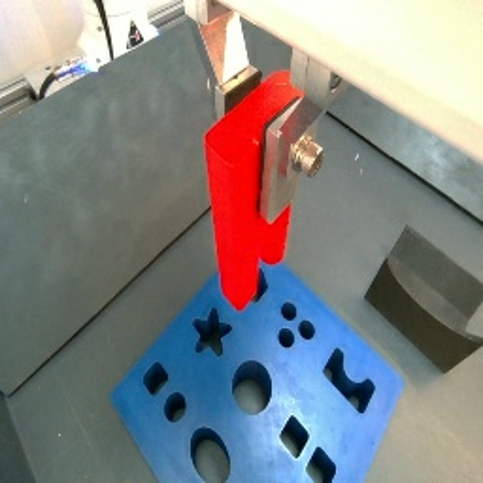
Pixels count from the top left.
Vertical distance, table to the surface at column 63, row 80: 10.2 centimetres
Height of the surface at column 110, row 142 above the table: 11.2 centimetres
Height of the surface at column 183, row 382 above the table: 4.9 centimetres
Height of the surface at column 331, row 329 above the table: 5.0 centimetres
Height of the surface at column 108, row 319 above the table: 0.0 centimetres
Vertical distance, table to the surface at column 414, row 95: 33.7 centimetres
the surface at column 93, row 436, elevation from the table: 0.0 centimetres
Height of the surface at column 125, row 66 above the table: 15.6 centimetres
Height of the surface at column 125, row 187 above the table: 7.5 centimetres
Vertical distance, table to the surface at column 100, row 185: 8.9 centimetres
